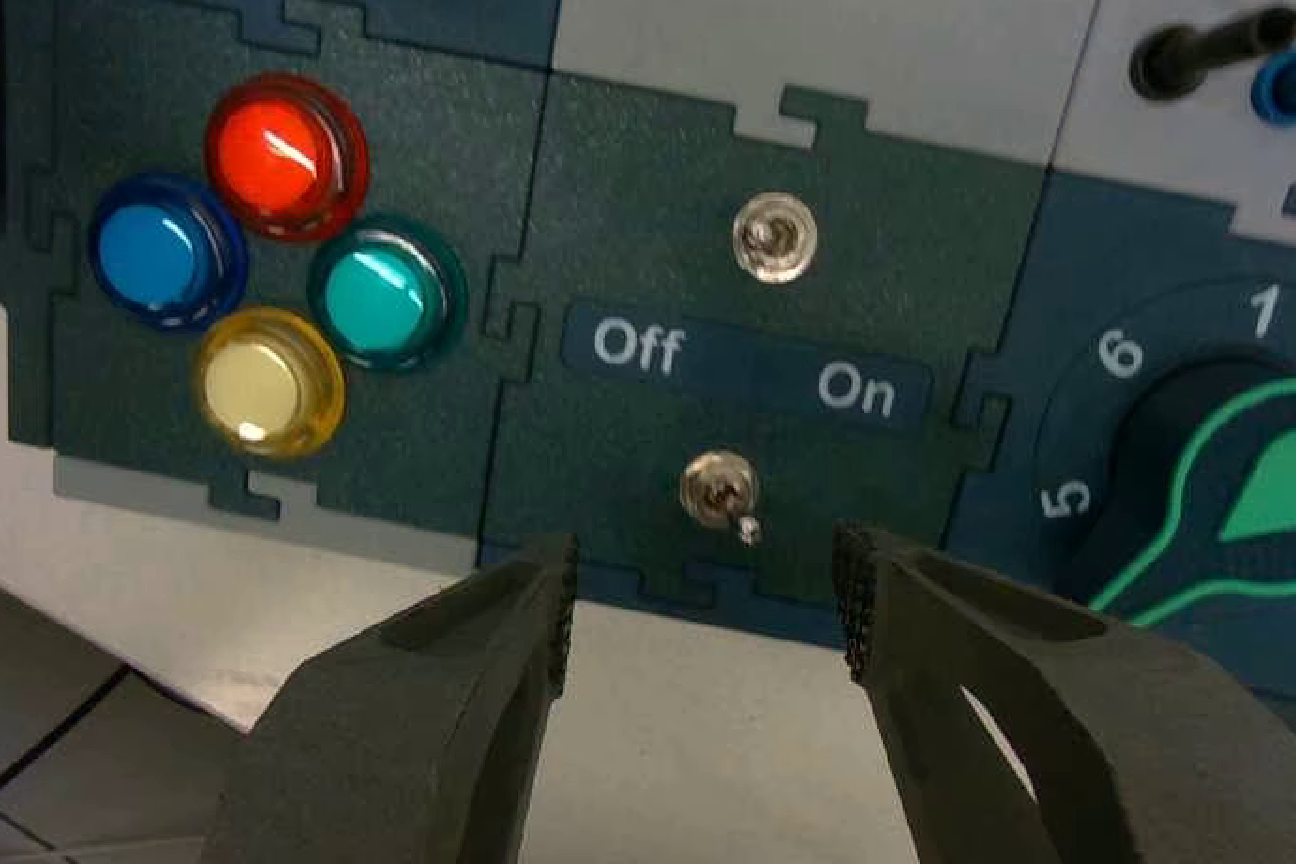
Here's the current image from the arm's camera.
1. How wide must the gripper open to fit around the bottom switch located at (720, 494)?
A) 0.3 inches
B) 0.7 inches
B
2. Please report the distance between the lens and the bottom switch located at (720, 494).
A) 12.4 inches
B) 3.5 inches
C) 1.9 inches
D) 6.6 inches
D
